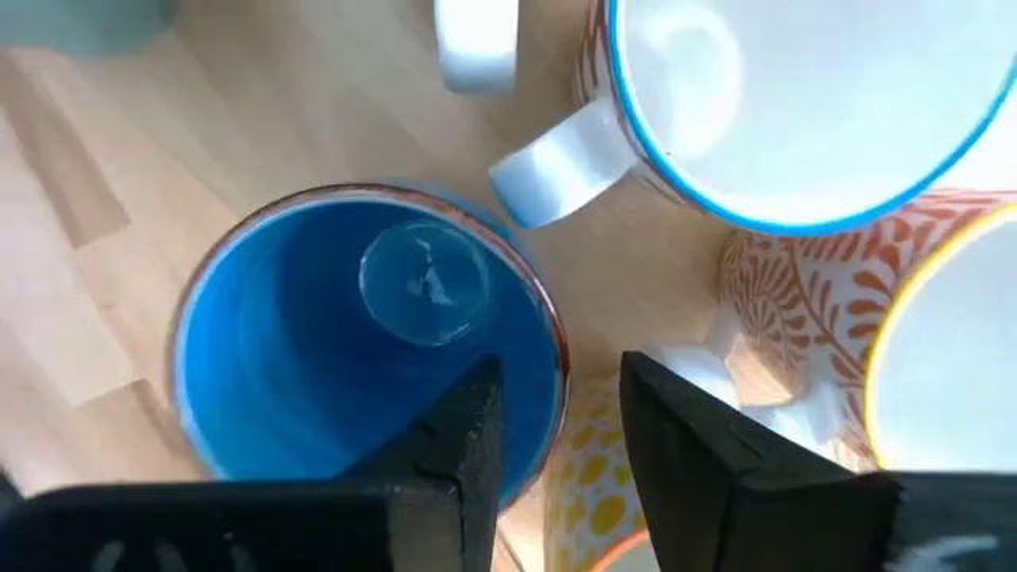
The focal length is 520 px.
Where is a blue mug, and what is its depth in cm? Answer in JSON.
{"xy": [369, 285], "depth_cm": 20.9}
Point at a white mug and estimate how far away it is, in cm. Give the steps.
Position in the image: (474, 23)
Edge pixels: (439, 46), (515, 46)
Size in the image = 515 - 439 = 76 px
Real size ≈ 1.6 cm
Depth = focal length * real size / size in the image = 520 * 1.6 / 76 = 10.9 cm
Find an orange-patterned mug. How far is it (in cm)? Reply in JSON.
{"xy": [870, 310], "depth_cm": 11.8}
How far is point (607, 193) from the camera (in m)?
0.208
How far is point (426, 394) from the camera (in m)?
0.186
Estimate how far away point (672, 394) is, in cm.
8.4
